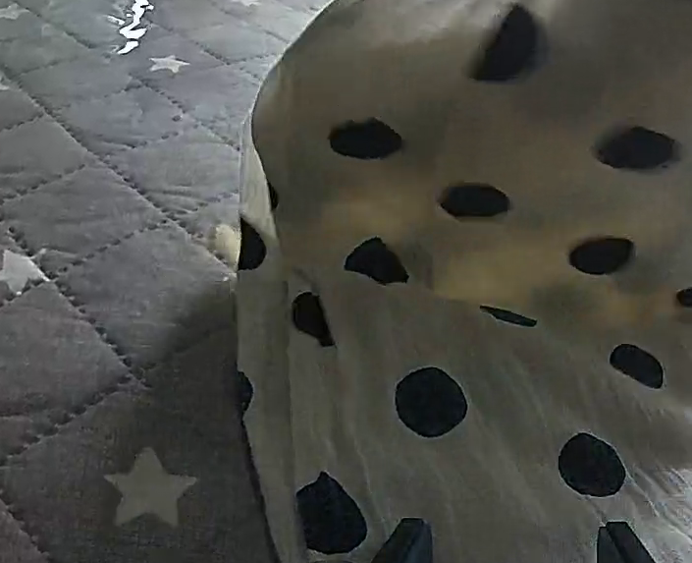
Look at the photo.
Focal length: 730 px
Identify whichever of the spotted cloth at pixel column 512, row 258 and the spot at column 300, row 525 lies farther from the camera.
The spotted cloth at pixel column 512, row 258
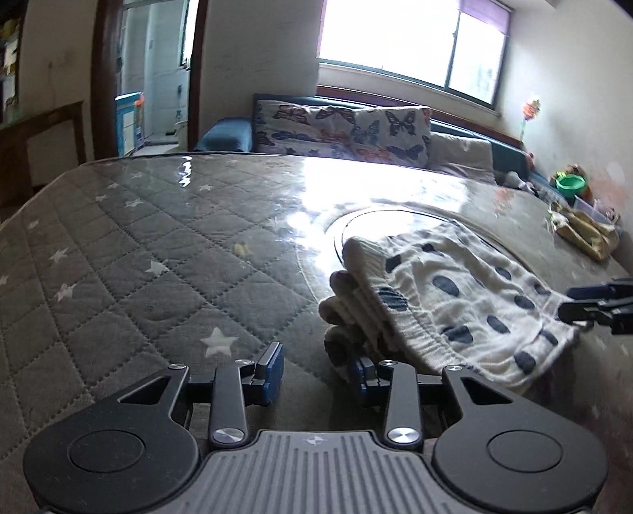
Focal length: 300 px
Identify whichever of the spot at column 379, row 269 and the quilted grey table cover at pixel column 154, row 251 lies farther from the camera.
The quilted grey table cover at pixel column 154, row 251
